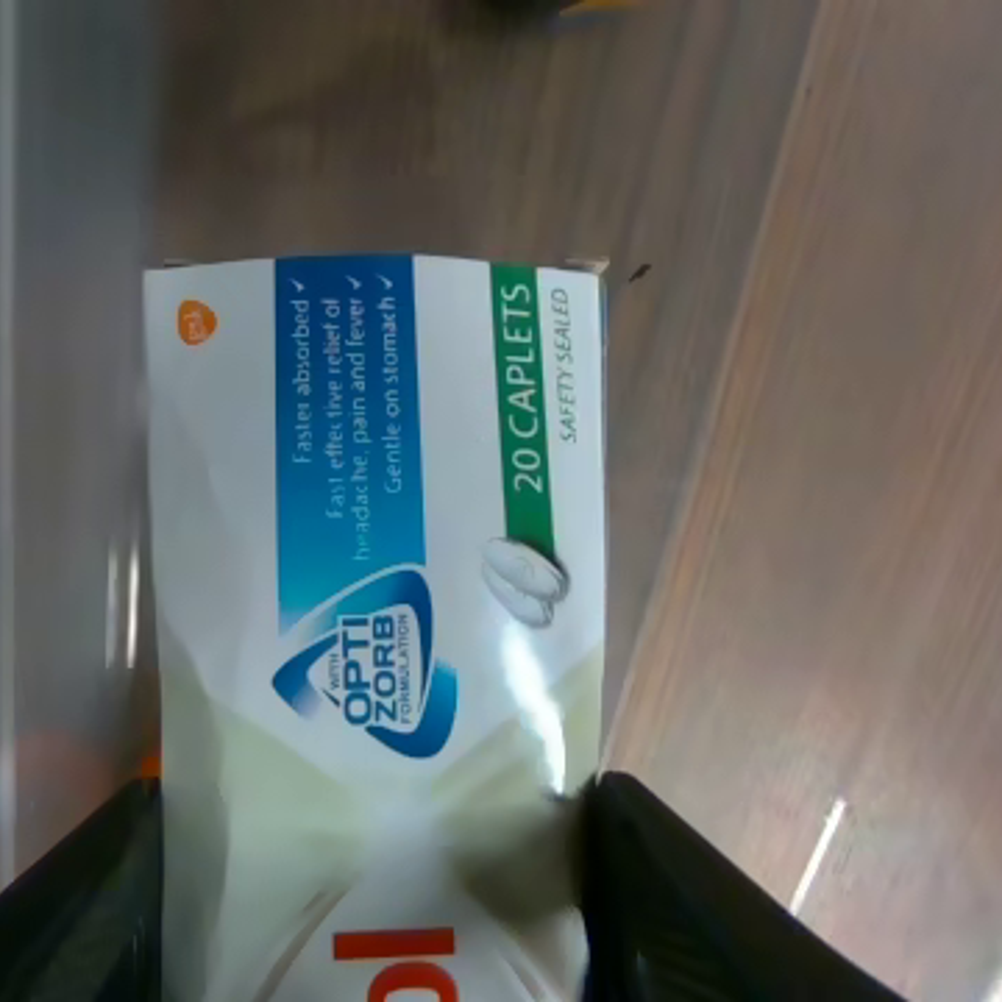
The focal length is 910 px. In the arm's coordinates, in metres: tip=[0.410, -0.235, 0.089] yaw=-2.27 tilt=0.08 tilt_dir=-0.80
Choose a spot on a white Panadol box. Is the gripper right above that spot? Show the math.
White Panadol box: pixel (377, 385)
Spot straight below the gripper: (381, 822)
Error right in the image ≈ 0.000 m
Error up in the image ≈ 0.044 m
Image right, in the arm's axes = (cos(yaw), sin(yaw)) = (cos(-2.27), sin(-2.27)) = (-0.644, -0.765)
Image up, in the arm's axes = (-sin(yaw), cos(yaw)) = (0.765, -0.644)
Move = error right × image right + error up × image up = 0.000 × (-0.644, -0.765) + 0.044 × (0.765, -0.644) = (0.034, -0.028) m
Target = tip + move = (0.410, -0.235) + (0.034, -0.028) = (0.444, -0.263) m
Distance to move = √(0.034² + (-0.028)²) = 0.044 m
Lined up (within 0.02 m)? 0.044 ≥ 0.02, so no
